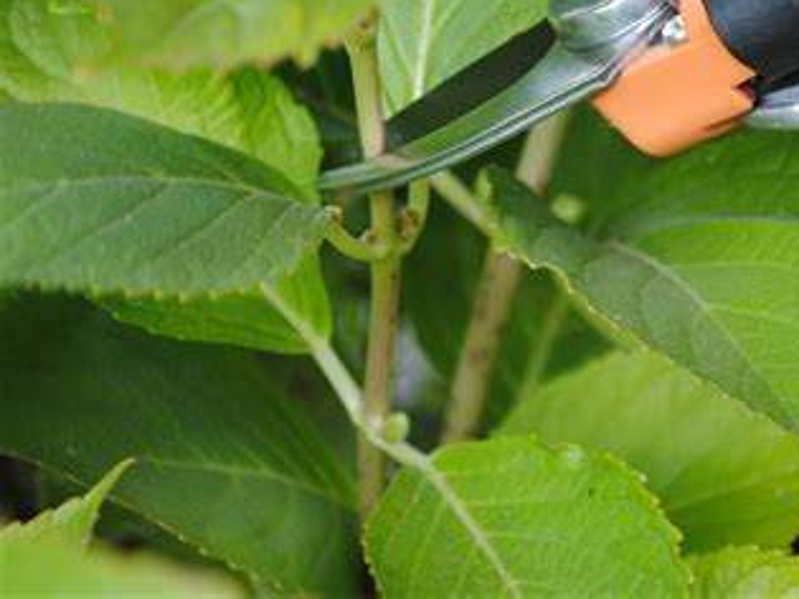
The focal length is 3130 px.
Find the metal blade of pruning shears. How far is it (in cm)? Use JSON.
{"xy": [478, 112], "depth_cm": 55.1}
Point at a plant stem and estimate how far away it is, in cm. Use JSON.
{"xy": [376, 270], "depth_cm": 57.5}
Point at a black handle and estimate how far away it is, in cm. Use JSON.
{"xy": [787, 1], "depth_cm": 53.9}
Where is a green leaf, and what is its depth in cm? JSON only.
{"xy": [734, 270], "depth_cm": 58.8}
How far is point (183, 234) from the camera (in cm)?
51.8
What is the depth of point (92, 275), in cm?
49.7
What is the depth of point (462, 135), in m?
0.548
